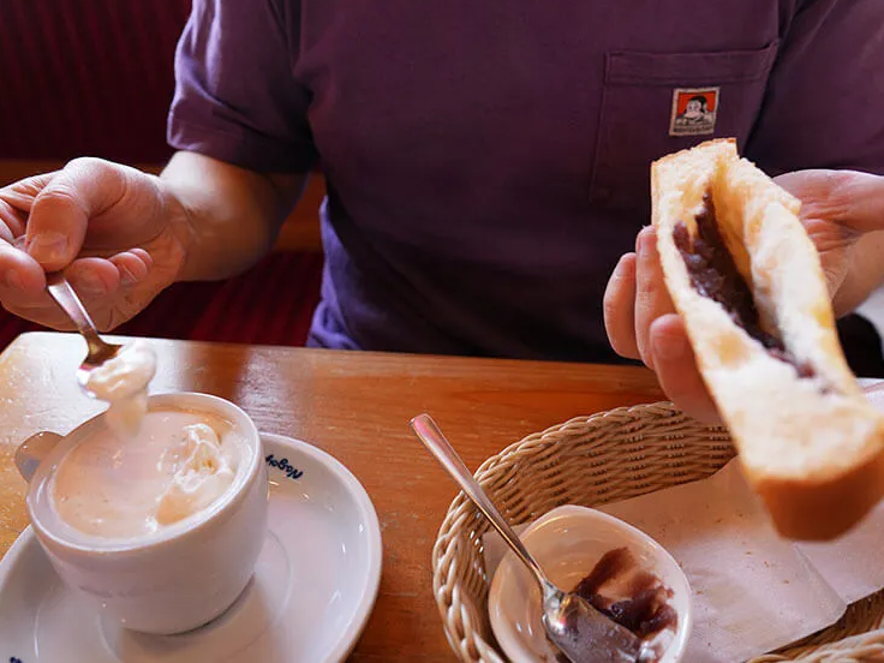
**Quick one: point <446, 173> or the small spoon in bowl near <555, 602>, which is farther out from the camera?**
point <446, 173>

**What depth does the camera see the small white bowl near <571, 565> at in cm? Number only.**
47.3

**Say the depth of point <351, 49>. Report lengths in cm. Number only.**
58.4

**Looking at this photo, is the metal spoon near <83, 327> or the bread crust farther from where the picture was taken?**
metal spoon

**How far does the bread crust near <742, 374> sit from the metal spoon near <83, 327> in cm? Number only.**
25.4

**What's the range from the camera to the white coffee cup in cm? Number only.**
39.9

**33 centimetres: is the coffee with cream farther than that from the camera?**
yes

**How far is point <228, 529> from me, looking through this camera in cm? Number only.**
41.2

